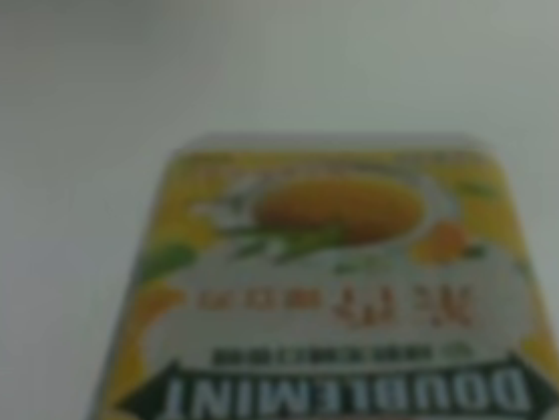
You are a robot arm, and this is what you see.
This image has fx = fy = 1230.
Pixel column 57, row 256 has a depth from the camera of 30.1 cm.
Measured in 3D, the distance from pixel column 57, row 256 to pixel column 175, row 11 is 6.5 cm.
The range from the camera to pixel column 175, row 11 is 28.4 cm.
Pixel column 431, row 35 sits 27.6 cm from the camera.
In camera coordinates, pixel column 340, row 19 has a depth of 27.8 cm.
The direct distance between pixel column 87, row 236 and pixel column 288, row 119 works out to 5.6 cm.
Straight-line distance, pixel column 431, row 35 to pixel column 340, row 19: 2.1 cm.
